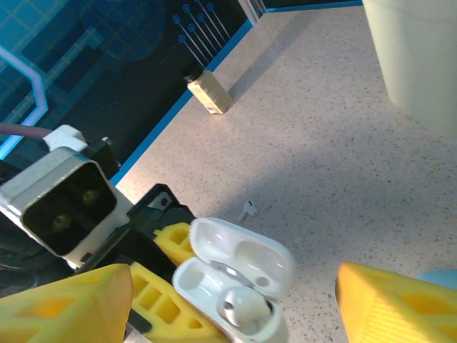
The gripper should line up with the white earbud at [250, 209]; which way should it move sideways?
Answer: right
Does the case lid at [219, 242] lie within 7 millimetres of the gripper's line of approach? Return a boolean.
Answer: false
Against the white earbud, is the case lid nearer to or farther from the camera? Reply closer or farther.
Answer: closer
